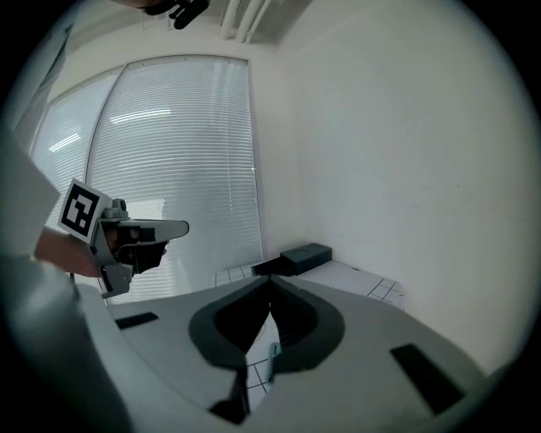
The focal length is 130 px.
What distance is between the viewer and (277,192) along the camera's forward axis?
69.2 centimetres

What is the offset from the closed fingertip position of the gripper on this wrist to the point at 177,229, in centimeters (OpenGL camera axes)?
(-13.8, 3.1, -6.4)

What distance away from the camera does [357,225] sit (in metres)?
0.437

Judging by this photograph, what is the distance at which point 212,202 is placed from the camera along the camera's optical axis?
584 mm

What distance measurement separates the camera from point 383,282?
324 mm

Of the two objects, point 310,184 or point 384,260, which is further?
point 310,184

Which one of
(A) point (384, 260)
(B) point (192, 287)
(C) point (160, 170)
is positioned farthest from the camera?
(B) point (192, 287)

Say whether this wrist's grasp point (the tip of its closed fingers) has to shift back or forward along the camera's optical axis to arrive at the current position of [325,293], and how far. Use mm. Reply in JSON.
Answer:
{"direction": "back", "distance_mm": 34}

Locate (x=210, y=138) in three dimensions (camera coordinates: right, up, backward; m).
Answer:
(-0.318, 0.396, -0.559)

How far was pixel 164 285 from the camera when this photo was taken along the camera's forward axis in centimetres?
48.9

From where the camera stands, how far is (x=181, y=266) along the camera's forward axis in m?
0.529

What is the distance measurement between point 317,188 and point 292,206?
7.14 inches

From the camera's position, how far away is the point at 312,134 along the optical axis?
569 mm

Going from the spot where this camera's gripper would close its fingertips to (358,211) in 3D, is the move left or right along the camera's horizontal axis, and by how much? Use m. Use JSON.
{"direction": "right", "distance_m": 0.332}

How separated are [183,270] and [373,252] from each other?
2.742 ft

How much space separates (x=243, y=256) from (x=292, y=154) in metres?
0.648

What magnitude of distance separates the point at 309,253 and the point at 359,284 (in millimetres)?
244

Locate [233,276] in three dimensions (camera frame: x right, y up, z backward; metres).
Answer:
(-0.167, -0.267, -0.512)

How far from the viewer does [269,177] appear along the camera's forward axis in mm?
670

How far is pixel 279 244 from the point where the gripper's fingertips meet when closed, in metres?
0.614

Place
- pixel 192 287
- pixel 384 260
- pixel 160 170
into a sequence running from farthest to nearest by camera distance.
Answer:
pixel 192 287, pixel 160 170, pixel 384 260

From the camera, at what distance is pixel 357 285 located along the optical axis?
0.352 meters

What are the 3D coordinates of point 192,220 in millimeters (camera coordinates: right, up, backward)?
(-380, -23, -550)

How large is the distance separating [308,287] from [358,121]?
55.1cm

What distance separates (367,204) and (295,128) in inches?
23.28

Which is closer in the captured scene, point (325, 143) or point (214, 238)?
point (325, 143)

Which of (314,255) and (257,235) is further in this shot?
(257,235)
